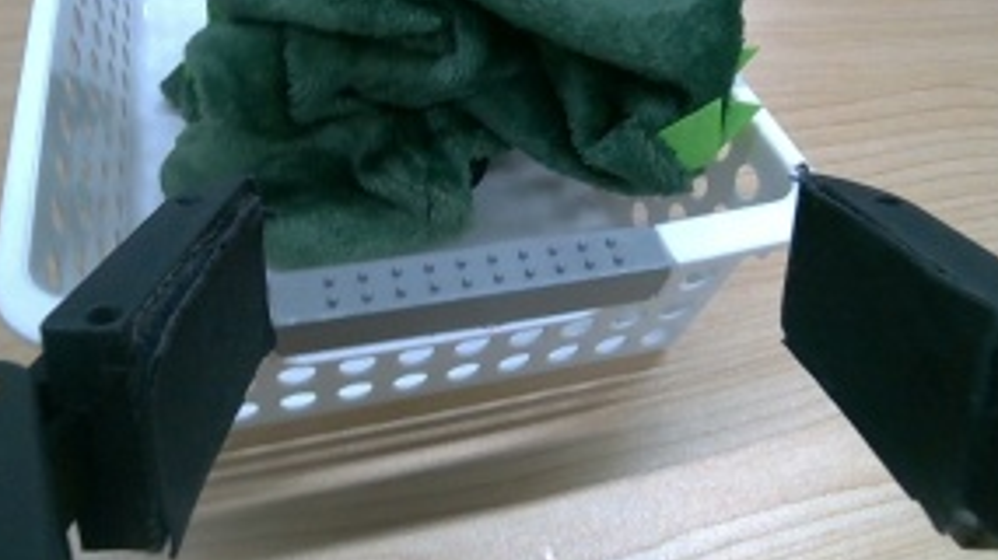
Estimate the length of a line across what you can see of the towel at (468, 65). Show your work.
True size ≈ 14.3 cm
Edges: (185, 54), (734, 76)
Apparent size = √((734 - 185)² + (76 - 54)²) = 549 px
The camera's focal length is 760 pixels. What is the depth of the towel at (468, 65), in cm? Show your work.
Distance = focal length · true size / apparent size = 760 · 14.3 / 549 = 19.8 cm
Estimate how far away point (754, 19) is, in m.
0.360
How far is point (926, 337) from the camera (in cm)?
7.6
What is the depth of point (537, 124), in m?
0.217
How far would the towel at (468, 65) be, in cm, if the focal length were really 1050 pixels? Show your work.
Distance = focal length · true size / apparent size = 1050 · 14.3 / 549 = 27.3 cm
